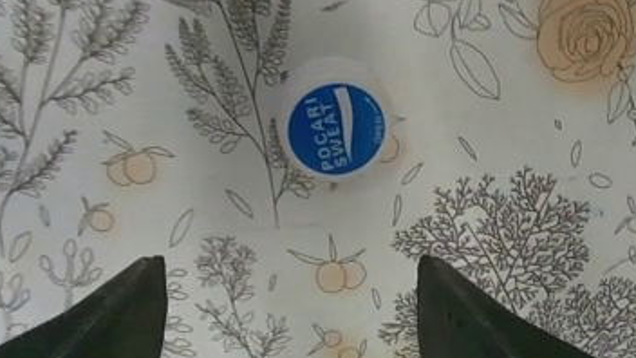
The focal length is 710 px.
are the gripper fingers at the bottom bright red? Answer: no, the gripper fingers are black.
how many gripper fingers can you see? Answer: there are two gripper fingers in view.
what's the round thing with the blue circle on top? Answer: a pocari sweat bottle cap
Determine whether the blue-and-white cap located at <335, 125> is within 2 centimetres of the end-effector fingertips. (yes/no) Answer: no
